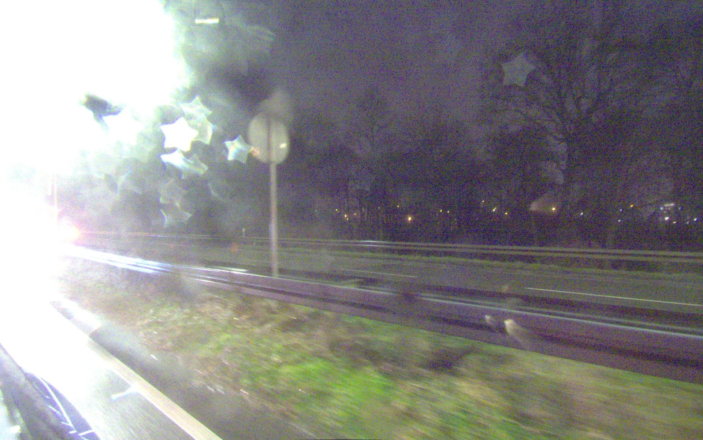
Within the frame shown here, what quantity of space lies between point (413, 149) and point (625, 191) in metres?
18.0

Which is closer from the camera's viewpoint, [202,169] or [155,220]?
[155,220]

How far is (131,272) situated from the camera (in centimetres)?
859

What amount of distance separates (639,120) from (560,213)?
36.4ft

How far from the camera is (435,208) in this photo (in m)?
34.3

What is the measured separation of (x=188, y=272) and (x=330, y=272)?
549 centimetres

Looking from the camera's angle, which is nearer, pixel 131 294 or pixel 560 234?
pixel 131 294

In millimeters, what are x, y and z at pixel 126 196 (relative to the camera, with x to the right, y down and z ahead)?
(-28627, -2829, 47738)

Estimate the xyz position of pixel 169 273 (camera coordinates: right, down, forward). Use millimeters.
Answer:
(-3307, 993, 6833)

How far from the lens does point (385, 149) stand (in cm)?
6028

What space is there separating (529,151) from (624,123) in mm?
9202

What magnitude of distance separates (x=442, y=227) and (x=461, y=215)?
3584 millimetres

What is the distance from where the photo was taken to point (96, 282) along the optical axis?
9.04 metres

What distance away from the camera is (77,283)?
905cm

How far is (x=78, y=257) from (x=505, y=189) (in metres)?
21.8

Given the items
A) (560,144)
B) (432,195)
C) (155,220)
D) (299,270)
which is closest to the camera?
(299,270)

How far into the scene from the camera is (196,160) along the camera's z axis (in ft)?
229

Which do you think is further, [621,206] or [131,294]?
[621,206]

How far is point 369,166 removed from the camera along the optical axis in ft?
154

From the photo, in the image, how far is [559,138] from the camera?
26.5 metres

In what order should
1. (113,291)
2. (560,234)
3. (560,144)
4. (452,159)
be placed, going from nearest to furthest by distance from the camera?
(113,291), (560,144), (560,234), (452,159)

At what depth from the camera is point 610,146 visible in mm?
17767

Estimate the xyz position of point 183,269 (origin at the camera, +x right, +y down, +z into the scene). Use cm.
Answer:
(-283, 86, 634)
